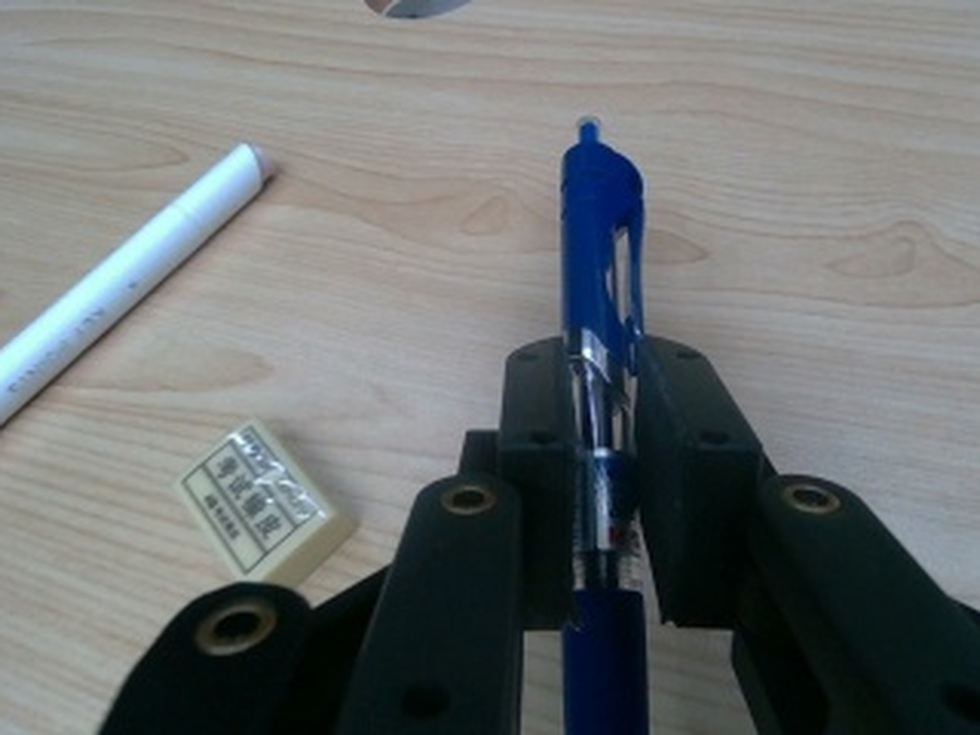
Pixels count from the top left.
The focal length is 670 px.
### With x counting up from the image's left edge, would assigning the white pen seen at column 71, row 332's x to the blue pen seen at column 601, row 277 by mistake give an x that is too large or too small?
A: too large
B: too small
B

### If paper is unrolled rightward across the image from beyond both, which of the blue pen seen at column 601, row 277 or the white pen seen at column 71, row 332 vanishes under it first?
A: the blue pen
B: the white pen
B

### Moving the blue pen seen at column 601, row 277 and the white pen seen at column 71, row 332 only sideways so that one eclipses the other as seen from the camera, which does the eclipsing, the white pen seen at column 71, row 332 or the blue pen seen at column 601, row 277?
A: the blue pen
B: the white pen
A

